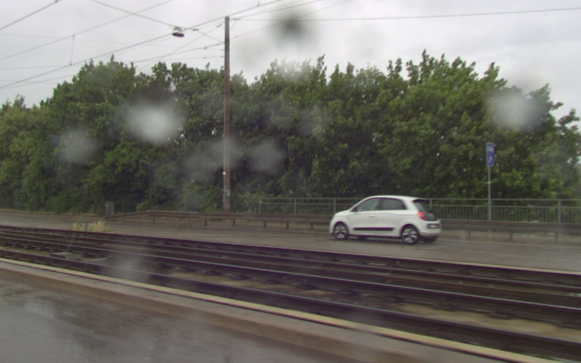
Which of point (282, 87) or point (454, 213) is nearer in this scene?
point (454, 213)

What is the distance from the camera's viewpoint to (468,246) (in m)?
15.5

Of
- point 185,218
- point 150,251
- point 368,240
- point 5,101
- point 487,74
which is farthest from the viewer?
point 5,101

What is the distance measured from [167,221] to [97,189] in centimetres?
956

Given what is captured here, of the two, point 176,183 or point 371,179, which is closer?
point 371,179

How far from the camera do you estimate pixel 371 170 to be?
2962 centimetres

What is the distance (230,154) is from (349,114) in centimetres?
825

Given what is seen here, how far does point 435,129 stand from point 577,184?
727 cm

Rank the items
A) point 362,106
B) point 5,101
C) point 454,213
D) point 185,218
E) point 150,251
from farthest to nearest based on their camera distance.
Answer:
point 5,101 → point 185,218 → point 362,106 → point 454,213 → point 150,251

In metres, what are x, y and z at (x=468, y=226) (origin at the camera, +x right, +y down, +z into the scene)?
(5.40, 1.32, 16.23)

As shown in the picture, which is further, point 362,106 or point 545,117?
point 362,106

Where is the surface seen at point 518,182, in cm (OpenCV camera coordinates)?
(951, 6, 2248)

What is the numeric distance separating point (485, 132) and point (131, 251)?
2131 centimetres

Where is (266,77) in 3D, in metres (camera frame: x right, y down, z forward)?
(-1.75, -7.16, 36.41)

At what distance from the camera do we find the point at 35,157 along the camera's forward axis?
144ft

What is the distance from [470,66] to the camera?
96.7 feet

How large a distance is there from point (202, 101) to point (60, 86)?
2105 cm

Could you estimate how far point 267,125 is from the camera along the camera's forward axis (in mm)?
32462

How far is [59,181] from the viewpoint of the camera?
1642 inches

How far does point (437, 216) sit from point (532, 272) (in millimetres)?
7023

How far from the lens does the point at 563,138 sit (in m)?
25.1

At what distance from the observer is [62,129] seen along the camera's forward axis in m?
40.8

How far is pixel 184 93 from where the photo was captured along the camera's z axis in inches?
1450
